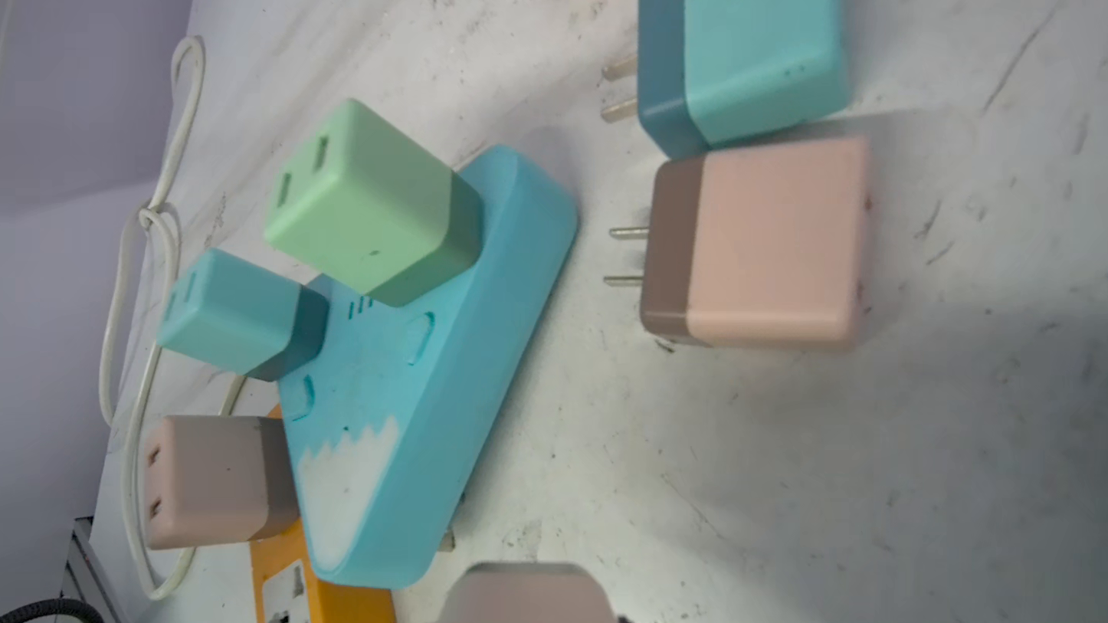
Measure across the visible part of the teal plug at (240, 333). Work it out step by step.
Real span ≈ 4.1 cm
Opposite edges: (227, 369), (264, 268)
Span in the image = sqrt((264 - 227)^2 + (369 - 268)^2) = 108 px
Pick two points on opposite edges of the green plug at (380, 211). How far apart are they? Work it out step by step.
Real span ≈ 4.3 cm
Opposite edges: (332, 278), (426, 151)
Span in the image = sqrt((426 - 332)^2 + (278 - 151)^2) = 158 px
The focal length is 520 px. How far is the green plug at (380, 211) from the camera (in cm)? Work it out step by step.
Depth = focal length * real span / span in the image = 520 * 4.3 / 158 = 14.2 cm
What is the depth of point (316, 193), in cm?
12.3
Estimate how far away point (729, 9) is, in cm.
12.2
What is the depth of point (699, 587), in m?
0.135
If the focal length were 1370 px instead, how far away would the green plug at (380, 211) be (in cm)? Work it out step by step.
Depth = focal length * real span / span in the image = 1370 * 4.3 / 158 = 37.3 cm
